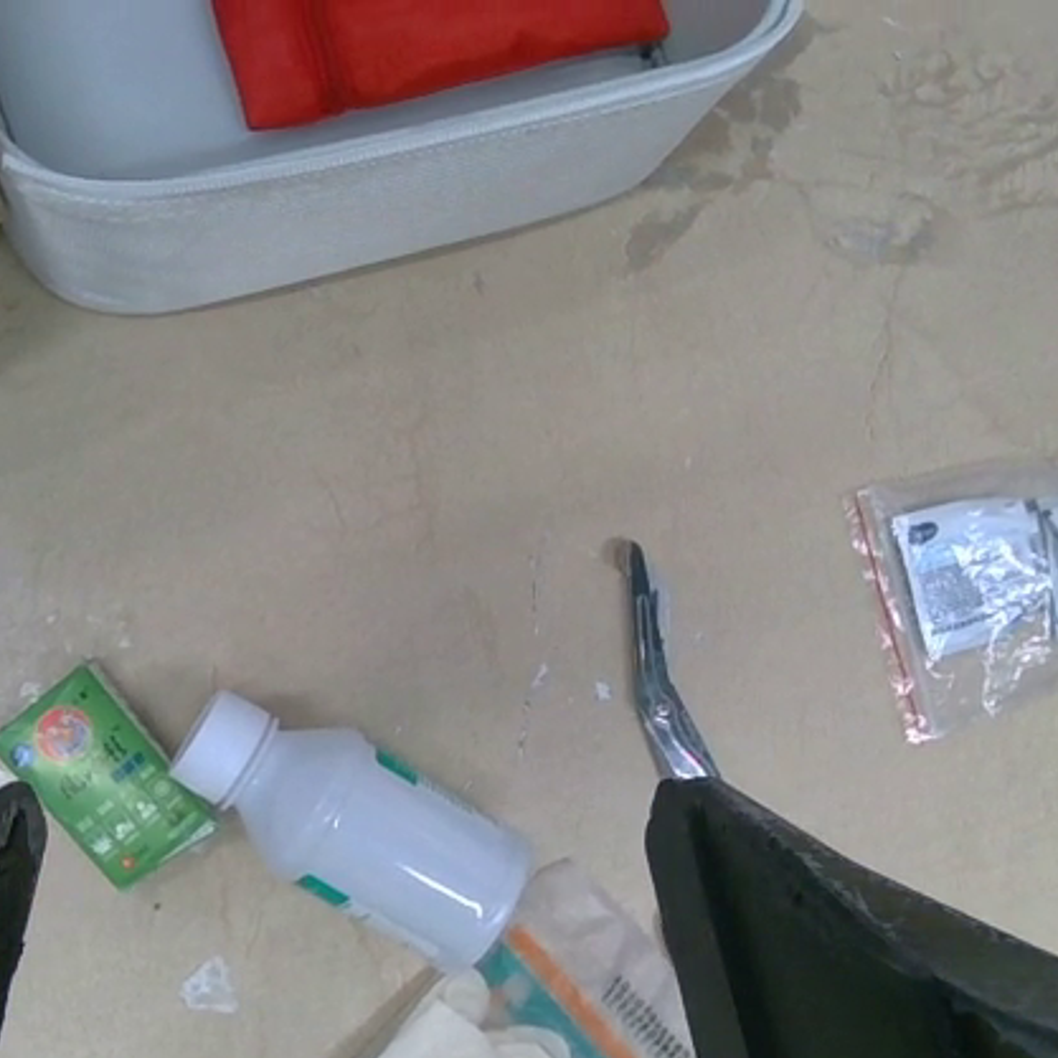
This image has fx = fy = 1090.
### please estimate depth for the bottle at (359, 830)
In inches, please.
11.5 inches

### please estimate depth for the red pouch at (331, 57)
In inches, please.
12.3 inches

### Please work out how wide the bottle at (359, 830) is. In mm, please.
42 millimeters

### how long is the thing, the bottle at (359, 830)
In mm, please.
99 millimeters

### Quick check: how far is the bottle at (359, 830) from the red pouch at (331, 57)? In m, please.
0.220 meters

